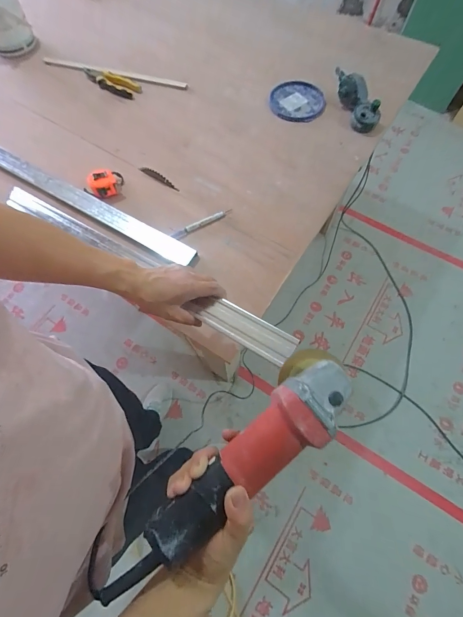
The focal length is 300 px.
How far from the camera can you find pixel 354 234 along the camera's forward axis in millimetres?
1559

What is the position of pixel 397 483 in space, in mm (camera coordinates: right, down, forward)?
(621, 655, 1131)

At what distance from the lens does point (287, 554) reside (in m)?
1.037

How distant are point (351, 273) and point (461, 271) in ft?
1.778

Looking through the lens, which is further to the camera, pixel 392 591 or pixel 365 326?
pixel 365 326

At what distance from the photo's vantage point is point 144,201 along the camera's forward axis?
769 millimetres

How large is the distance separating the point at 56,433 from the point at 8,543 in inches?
3.37

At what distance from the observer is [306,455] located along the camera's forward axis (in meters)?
1.166

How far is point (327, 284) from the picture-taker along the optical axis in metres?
1.499

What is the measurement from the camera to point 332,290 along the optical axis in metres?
1.479

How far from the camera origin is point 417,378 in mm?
1296

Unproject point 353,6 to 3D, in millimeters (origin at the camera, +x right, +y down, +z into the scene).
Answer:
(783, -1948, 1948)

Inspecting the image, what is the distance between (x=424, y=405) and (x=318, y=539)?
2.178ft

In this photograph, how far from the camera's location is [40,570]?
225 mm

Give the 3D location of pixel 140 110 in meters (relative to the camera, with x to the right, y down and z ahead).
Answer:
(-0.262, -0.567, 0.865)

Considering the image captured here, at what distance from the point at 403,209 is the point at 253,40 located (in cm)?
115.9

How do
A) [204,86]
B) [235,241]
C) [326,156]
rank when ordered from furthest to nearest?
1. [204,86]
2. [326,156]
3. [235,241]

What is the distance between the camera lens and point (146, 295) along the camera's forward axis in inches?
17.78

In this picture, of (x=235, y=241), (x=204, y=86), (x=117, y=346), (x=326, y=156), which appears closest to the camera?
(x=235, y=241)

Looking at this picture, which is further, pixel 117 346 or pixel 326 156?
pixel 117 346

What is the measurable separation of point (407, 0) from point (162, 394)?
8.518ft

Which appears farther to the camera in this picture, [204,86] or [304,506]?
[304,506]

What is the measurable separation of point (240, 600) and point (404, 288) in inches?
55.78
